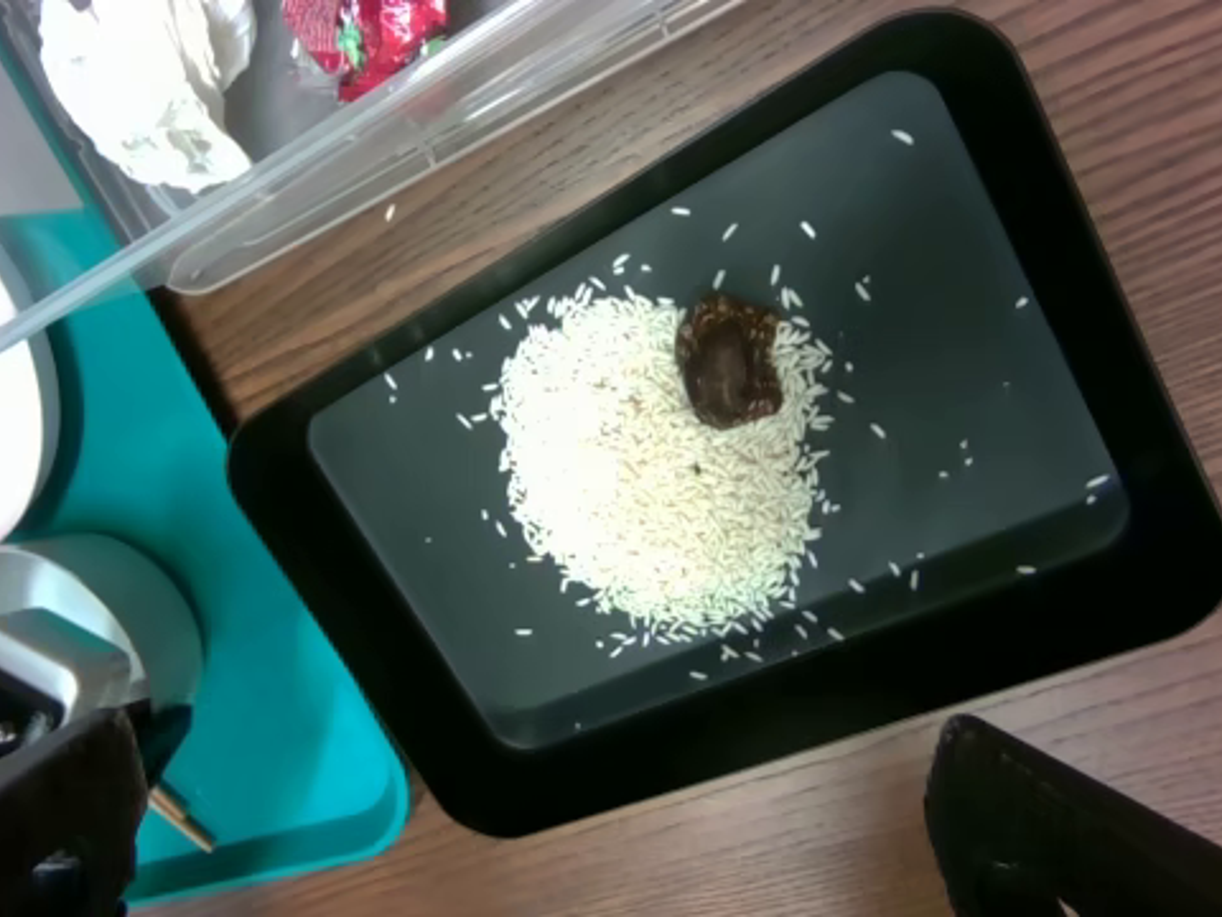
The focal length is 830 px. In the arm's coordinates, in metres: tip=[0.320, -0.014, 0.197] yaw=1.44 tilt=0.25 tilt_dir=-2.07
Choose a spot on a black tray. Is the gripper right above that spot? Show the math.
Black tray: pixel (551, 729)
Where the gripper would land: (671, 370)
Gap right in the image: about -0.040 m
Gap up in the image: about -0.156 m
Image right, in the arm's axes = (cos(yaw), sin(yaw)) = (cos(1.44), sin(1.44)) = (0.130, 0.991)
Image up, in the arm's axes = (-sin(yaw), cos(yaw)) = (-0.991, 0.130)
Move = gap right * image right + gap up * image up = -0.040 * (0.130, 0.991) + (-0.156) * (-0.991, 0.130) = (0.149, -0.060) m
New position = tip + move = (0.320, -0.014) + (0.149, -0.060) = (0.469, -0.074) m
Length of the move = sqrt(0.149^2 + (-0.060)^2) = 0.161 m
Lined up (within 0.02 m)? 0.161 >= 0.02, so no
